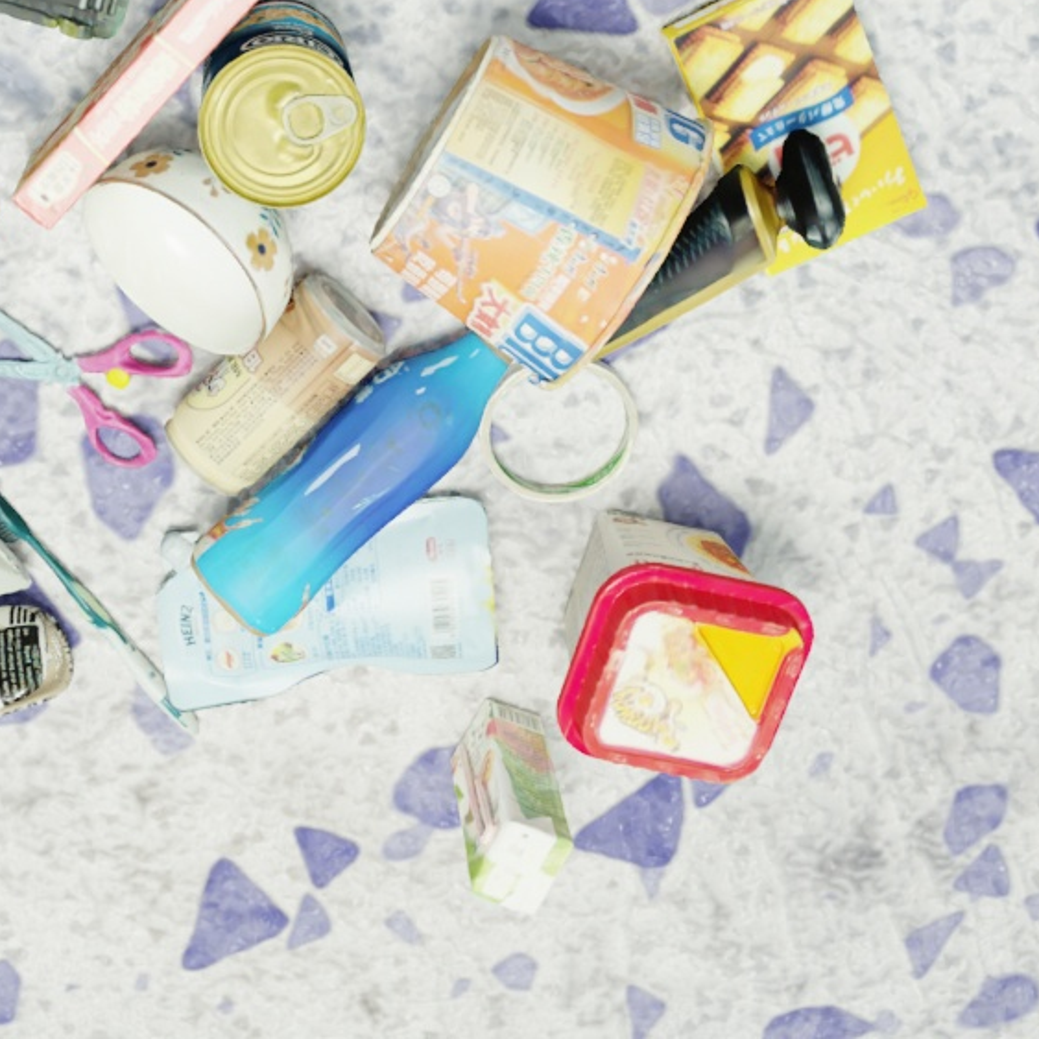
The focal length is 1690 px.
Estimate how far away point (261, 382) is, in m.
0.86
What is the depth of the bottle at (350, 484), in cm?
89.1
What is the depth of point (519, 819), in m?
0.93
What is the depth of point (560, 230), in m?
0.75
